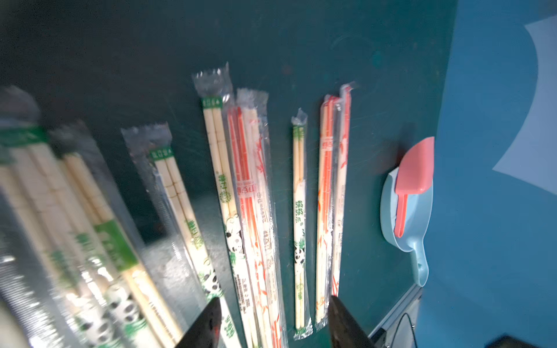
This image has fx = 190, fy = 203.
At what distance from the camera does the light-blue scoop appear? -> approximately 319 millimetres
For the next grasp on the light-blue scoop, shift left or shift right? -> right
